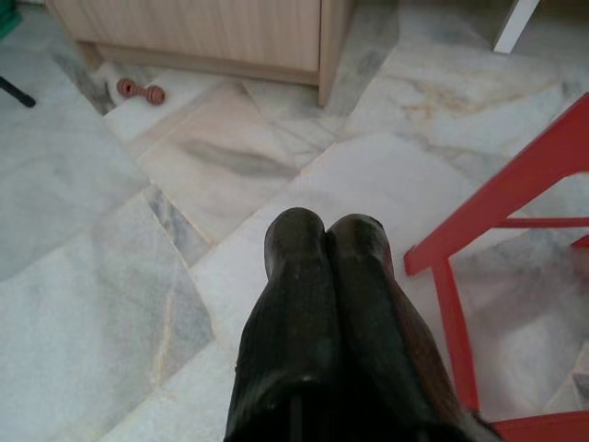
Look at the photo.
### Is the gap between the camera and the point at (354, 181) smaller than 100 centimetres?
yes

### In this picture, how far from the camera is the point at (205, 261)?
66.5 centimetres

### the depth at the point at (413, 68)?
87.1 centimetres

